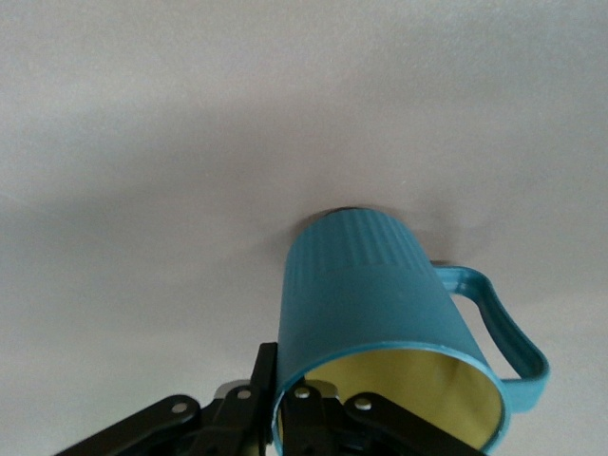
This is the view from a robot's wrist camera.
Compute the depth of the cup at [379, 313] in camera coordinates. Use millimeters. Approximately 125 mm
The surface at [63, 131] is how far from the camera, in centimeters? Approximately 18.5 cm
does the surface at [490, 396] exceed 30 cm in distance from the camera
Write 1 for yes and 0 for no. 0
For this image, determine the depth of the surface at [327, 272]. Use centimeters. Approximately 15.3 cm
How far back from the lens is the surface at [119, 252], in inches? Approximately 8.5 in
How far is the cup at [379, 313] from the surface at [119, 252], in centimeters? Approximately 16.4 cm
